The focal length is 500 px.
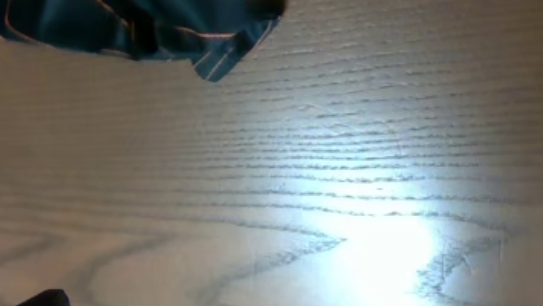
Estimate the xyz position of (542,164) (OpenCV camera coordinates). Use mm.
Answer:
(129, 5, 225)

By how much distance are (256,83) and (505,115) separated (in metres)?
0.122

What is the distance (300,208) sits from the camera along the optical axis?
27.6cm

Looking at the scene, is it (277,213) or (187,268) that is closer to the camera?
(277,213)

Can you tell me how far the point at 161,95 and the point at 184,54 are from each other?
0.032 metres

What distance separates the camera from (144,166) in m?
0.298

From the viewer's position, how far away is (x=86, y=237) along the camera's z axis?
33.4 centimetres

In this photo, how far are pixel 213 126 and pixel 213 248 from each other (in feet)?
0.260

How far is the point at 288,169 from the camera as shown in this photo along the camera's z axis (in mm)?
269

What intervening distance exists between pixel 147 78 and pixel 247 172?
0.074 m

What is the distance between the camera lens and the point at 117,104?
11.29 inches

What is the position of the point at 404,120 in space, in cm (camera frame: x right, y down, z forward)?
(6.5, -1.6, 23.8)

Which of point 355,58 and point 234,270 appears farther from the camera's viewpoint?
point 234,270

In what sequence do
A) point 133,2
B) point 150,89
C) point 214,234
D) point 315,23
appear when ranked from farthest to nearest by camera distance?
point 214,234
point 150,89
point 133,2
point 315,23

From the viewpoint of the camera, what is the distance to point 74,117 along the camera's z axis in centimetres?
30.0

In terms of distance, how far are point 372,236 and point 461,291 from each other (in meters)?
0.057

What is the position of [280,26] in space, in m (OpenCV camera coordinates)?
(0.005, -0.061, 0.240)

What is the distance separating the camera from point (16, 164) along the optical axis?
0.328 metres

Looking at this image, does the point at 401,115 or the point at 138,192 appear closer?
the point at 401,115

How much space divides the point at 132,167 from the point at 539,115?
0.728ft

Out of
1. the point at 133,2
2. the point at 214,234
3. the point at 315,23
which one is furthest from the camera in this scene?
the point at 214,234

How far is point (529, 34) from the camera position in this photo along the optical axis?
0.206 metres

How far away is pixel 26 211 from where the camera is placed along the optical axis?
34.2cm
